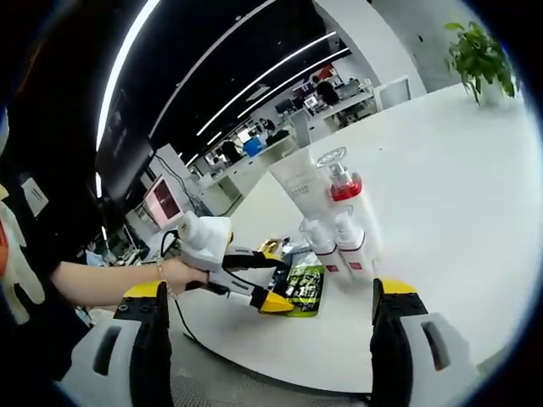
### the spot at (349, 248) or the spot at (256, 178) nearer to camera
the spot at (349, 248)

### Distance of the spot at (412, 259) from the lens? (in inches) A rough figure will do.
7 inches

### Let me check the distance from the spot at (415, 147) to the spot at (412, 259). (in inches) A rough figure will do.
14 inches

